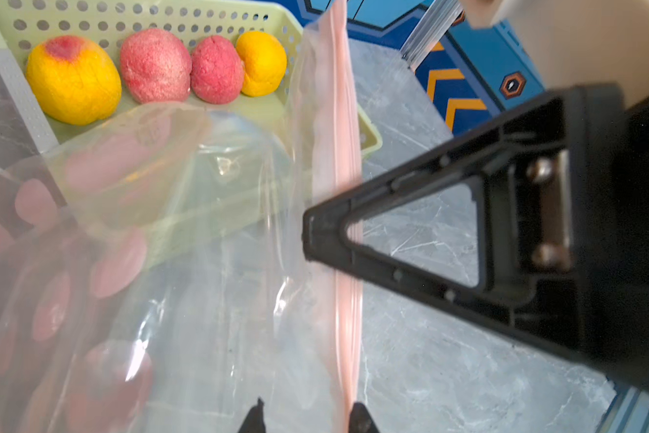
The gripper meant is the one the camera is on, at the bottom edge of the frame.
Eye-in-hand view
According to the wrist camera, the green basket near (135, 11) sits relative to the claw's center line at 12.3 cm up.
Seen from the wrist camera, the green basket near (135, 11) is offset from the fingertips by 15.9 cm left.
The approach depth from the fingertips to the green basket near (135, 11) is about 29.1 cm.
